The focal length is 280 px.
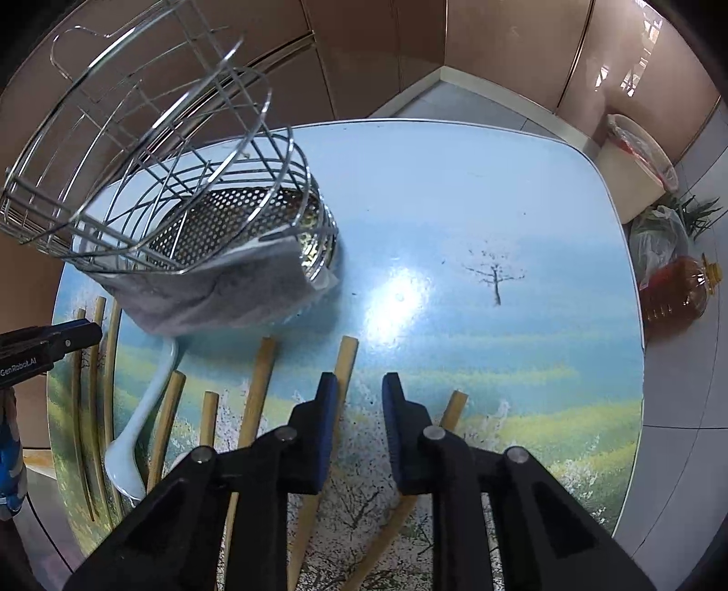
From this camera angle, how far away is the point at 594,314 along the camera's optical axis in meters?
0.125

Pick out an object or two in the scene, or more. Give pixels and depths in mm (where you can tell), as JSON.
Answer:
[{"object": "tipped basket", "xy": [191, 191]}, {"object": "table", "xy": [546, 227], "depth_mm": 143}, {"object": "white ceramic spoon", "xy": [137, 432], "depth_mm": 130}, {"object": "bin", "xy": [633, 177]}, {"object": "plastic bag", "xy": [660, 237]}]

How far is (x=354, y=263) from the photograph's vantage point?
0.152 meters

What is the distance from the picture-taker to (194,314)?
9.3cm

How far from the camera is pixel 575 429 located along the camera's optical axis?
0.365ft

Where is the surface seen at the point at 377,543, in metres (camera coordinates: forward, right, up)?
(0.110, 0.009, -0.128)

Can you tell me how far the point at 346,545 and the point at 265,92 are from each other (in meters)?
0.607

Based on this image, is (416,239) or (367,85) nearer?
(416,239)

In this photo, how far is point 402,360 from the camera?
136 mm

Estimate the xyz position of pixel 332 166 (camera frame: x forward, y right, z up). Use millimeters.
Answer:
(173, -19, 96)

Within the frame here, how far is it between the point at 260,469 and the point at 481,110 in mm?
1107

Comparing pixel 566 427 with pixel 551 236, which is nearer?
pixel 566 427

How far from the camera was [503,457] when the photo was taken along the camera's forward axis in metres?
0.066

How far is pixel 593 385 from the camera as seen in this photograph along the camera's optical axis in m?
0.115

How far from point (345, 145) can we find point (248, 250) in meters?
0.141

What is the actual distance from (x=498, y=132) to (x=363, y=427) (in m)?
0.223

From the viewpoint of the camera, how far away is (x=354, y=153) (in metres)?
0.174

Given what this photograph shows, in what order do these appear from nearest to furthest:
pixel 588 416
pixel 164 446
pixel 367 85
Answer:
1. pixel 588 416
2. pixel 164 446
3. pixel 367 85
